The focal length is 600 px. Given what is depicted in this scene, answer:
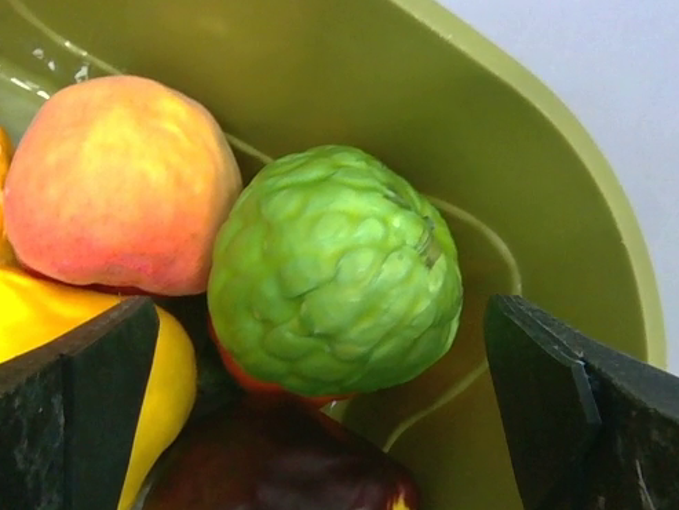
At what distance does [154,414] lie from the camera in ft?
0.564

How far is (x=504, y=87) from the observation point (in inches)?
5.55

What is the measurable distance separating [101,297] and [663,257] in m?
0.195

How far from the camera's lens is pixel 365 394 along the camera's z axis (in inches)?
9.28

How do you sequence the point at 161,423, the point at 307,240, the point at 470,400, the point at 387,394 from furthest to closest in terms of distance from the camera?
1. the point at 387,394
2. the point at 470,400
3. the point at 161,423
4. the point at 307,240

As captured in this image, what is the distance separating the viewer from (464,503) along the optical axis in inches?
7.34

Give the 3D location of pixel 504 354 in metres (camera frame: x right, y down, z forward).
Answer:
(0.037, 0.022, 0.132)

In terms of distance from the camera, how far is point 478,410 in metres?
0.197

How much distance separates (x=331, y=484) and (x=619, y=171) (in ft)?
0.502

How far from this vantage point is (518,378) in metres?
0.122

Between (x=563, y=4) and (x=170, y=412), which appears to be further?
(x=563, y=4)

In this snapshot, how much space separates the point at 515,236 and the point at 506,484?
2.87 inches

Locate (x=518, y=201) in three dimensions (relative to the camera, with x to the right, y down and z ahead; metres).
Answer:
(0.051, -0.015, 0.169)

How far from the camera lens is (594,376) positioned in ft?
0.297

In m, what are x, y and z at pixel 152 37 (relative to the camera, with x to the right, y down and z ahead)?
(-0.058, -0.067, 0.182)

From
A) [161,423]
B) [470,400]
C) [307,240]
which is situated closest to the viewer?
[307,240]

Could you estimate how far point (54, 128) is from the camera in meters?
0.169

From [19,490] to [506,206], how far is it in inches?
5.39

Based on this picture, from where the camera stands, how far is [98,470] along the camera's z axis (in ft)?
0.375

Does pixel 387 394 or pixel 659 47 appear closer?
pixel 659 47

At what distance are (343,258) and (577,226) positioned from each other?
6.5 centimetres
